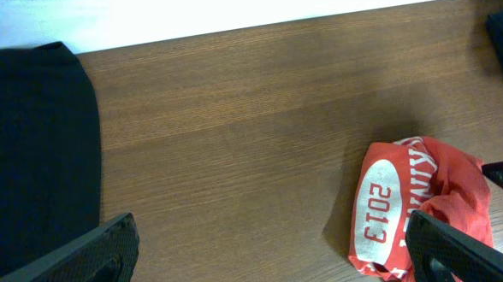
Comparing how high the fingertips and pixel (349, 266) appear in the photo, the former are higher.
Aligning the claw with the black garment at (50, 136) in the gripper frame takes 30 cm left and 10 cm down.
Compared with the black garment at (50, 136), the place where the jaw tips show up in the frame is lower.
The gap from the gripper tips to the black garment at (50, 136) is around 40 cm.
